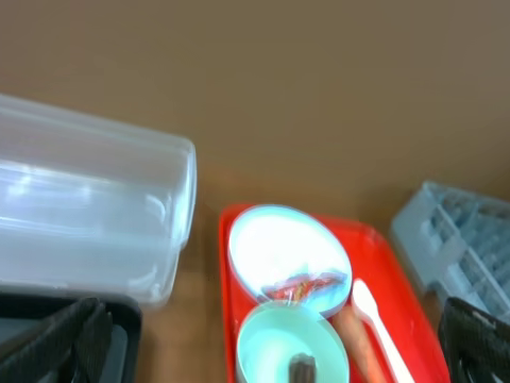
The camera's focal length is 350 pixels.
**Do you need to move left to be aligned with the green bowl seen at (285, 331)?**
No

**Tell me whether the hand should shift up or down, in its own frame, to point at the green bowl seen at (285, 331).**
Down.

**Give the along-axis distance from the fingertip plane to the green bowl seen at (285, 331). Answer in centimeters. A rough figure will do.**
Approximately 22 centimeters.

